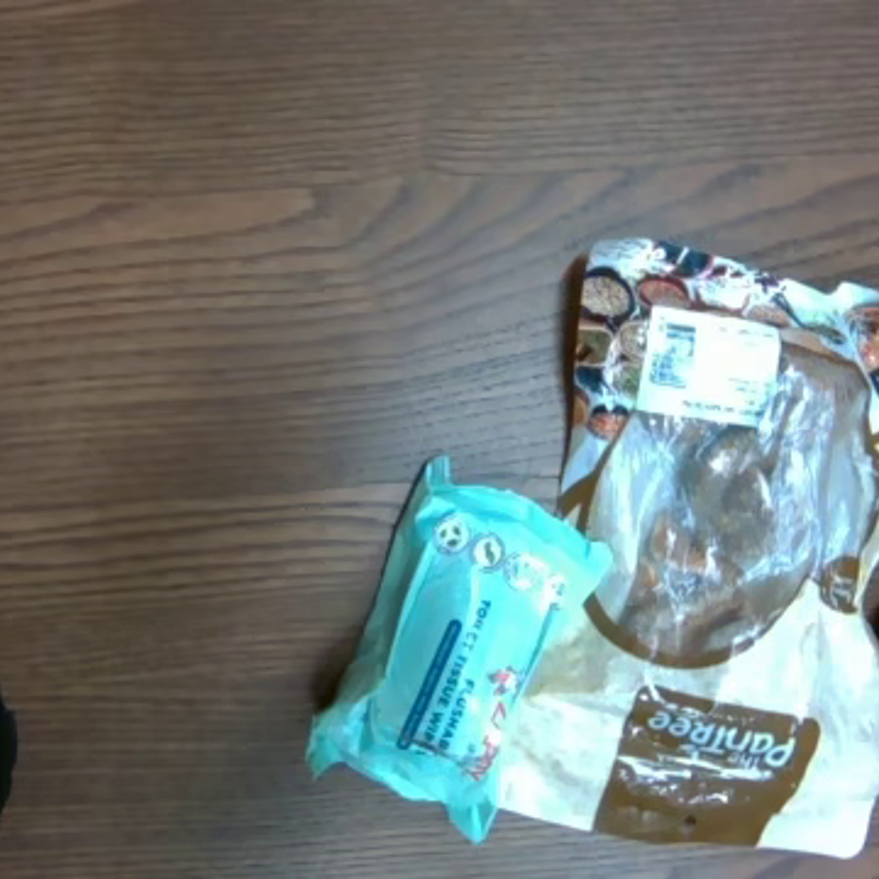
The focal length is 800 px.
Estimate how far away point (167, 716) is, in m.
0.31
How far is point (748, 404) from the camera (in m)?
0.30
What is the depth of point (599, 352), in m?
0.30
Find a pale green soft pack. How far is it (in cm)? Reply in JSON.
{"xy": [491, 572], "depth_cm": 29.3}
